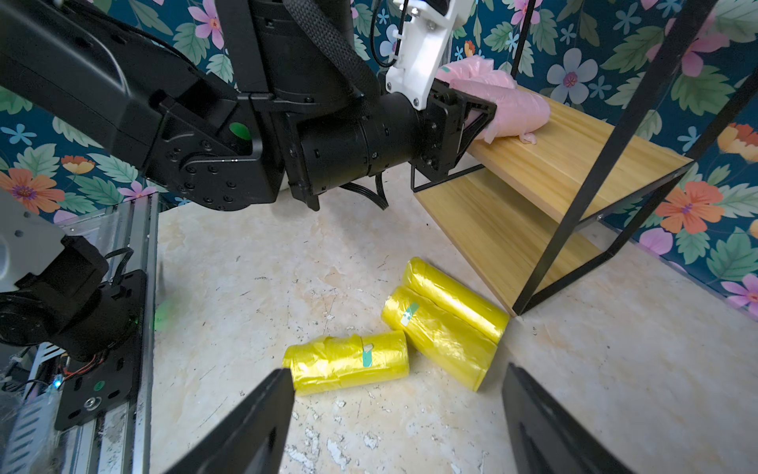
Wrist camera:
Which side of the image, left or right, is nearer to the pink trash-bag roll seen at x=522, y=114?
Right.

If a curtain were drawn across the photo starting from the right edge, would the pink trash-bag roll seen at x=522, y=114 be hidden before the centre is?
Yes.

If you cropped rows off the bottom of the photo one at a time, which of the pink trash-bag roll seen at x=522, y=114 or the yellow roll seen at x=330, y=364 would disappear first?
The yellow roll.

